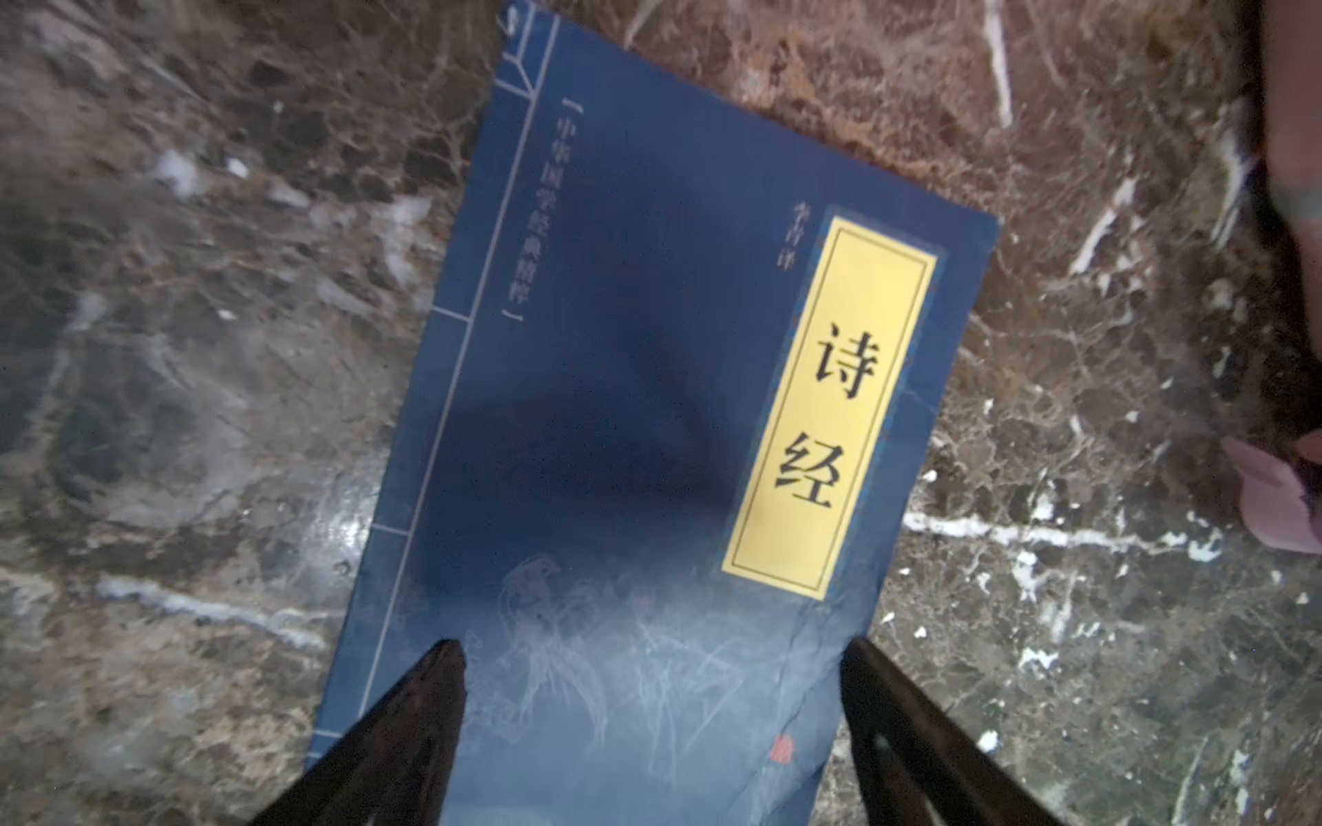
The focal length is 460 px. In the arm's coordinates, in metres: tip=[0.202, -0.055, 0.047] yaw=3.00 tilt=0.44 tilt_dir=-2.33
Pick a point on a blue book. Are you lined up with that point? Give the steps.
Blue book: pixel (704, 294)
Going straight down, the gripper lands at: (615, 596)
Gap right in the picture ≈ 0.022 m
Gap up in the picture ≈ 0.073 m
Picture right, in the arm's axes = (cos(yaw), sin(yaw)) = (cos(3.00), sin(3.00)) = (-0.990, 0.141)
Picture up, in the arm's axes = (-sin(yaw), cos(yaw)) = (-0.141, -0.990)
Move = gap right × picture right + gap up × picture up = 0.022 × (-0.990, 0.141) + 0.073 × (-0.141, -0.990) = (-0.032, -0.069) m
Target = tip + move = (0.202, -0.055) + (-0.032, -0.069) = (0.170, -0.124) m
Distance to move = √((-0.032)² + (-0.069)²) = 0.076 m
Lined up (within 0.02 m)? 0.076 ≥ 0.02, so no
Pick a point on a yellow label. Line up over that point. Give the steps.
Yellow label: pixel (874, 277)
Going straight down, the gripper lands at: (615, 596)
Gap right in the picture ≈ 0.068 m
Gap up in the picture ≈ 0.077 m
Picture right, in the arm's axes = (cos(yaw), sin(yaw)) = (cos(3.00), sin(3.00)) = (-0.990, 0.141)
Picture up, in the arm's axes = (-sin(yaw), cos(yaw)) = (-0.141, -0.990)
Move = gap right × picture right + gap up × picture up = 0.068 × (-0.990, 0.141) + 0.077 × (-0.141, -0.990) = (-0.078, -0.067) m
Target = tip + move = (0.202, -0.055) + (-0.078, -0.067) = (0.124, -0.122) m
Distance to move = √((-0.078)² + (-0.067)²) = 0.103 m
Lined up before moving (within 0.02 m)? 0.103 ≥ 0.02, so no
